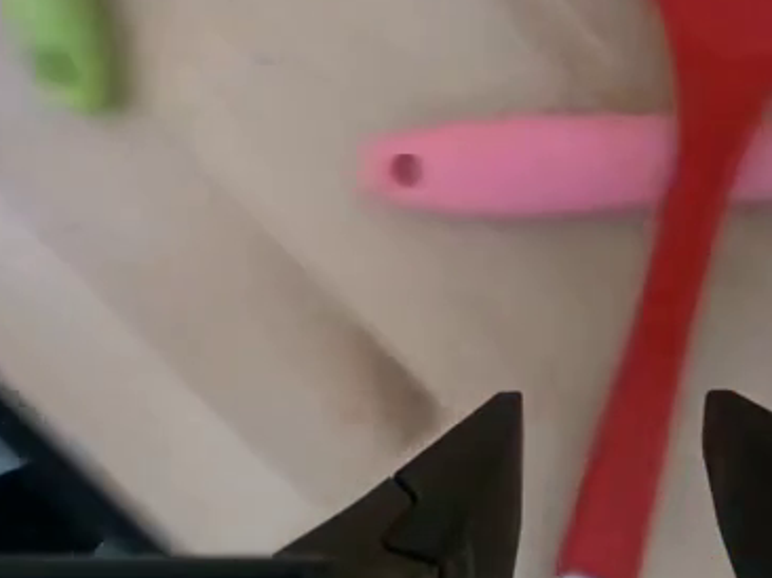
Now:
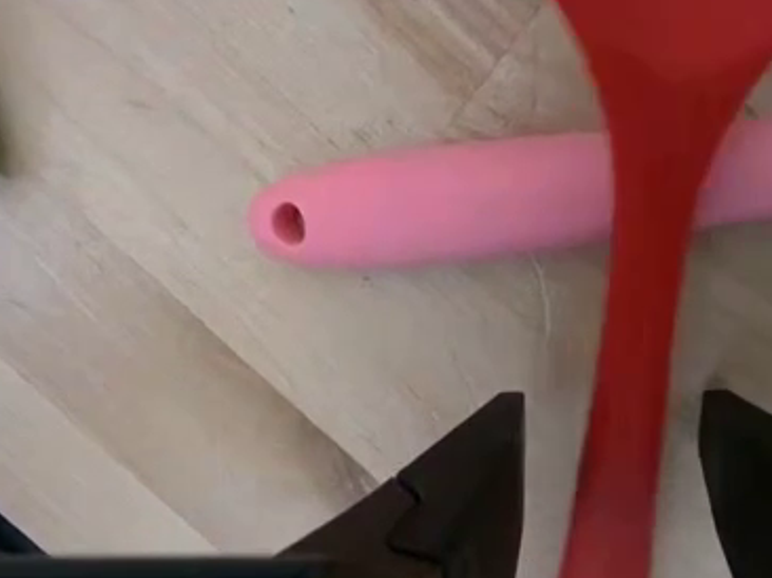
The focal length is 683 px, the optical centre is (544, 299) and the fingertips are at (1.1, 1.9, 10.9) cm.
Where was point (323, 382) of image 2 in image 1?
[406, 321]
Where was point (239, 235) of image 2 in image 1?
[344, 180]
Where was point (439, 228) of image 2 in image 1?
[542, 185]
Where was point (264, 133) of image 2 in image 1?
[383, 93]
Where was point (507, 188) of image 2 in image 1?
[594, 156]
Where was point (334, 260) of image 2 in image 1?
[441, 207]
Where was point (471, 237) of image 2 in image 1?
[567, 194]
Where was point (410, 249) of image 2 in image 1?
[514, 202]
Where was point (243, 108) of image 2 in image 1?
[367, 70]
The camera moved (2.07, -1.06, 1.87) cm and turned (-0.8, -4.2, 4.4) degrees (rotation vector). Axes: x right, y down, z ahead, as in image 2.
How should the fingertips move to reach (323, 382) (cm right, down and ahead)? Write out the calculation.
Match in image 1: (406, 321)
Lens distortion: small
Without the rotation = (406, 321) rotated by (0.8, 4.2, -4.4) degrees = (459, 320)
Parallax in x = 459 - 323 = 136 px
Pixels from centre = 459 - 544 = -85 px
Depth = (focal length × move right - pixels from centre × move ahead) / parallax = (683 × 2.07 - (-85) × 1.87) / 136 = (1413.81 - (-158.95)) / 136 = 1572.76 / 136 = 11.6 cm
Right of the camera = (x - centre x) × depth / focal length = (323 - 544) × 11.6 / 683 = -3.8 cm
Down from the camera = (y - centre y) × depth / focal length = (382 - 299) × 11.6 / 683 = 1.4 cm
Offset = (right, down, depth) - fingertips = (-3.8, 1.4, 11.6) - (1.1, 1.9, 10.9) = (-4.9, -0.5, 0.7) cm
Between the fingers? maybe
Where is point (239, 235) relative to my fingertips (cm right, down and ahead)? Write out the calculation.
Match in image 1: (344, 180)
Lens distortion: small
Without the rotation = (344, 180) rotated by (0.8, 4.2, -4.4) degrees = (388, 186)
Parallax in x = 388 - 239 = 149 px
Pixels from centre = 388 - 544 = -156 px
Depth = (focal length × move right - pixels from centre × move ahead) / parallax = (683 × 2.07 - (-156) × 1.87) / 149 = (1413.81 - (-291.72)) / 149 = 1705.53 / 149 = 11.4 cm
Right of the camera = (x - centre x) × depth / focal length = (239 - 544) × 11.4 / 683 = -5.1 cm
Down from the camera = (y - centre y) × depth / focal length = (235 - 299) × 11.4 / 683 = -1.1 cm
Offset = (right, down, depth) - fingertips = (-5.1, -1.1, 11.4) - (1.1, 1.9, 10.9) = (-6.2, -3.0, 0.5) cm
Between the fingers? no
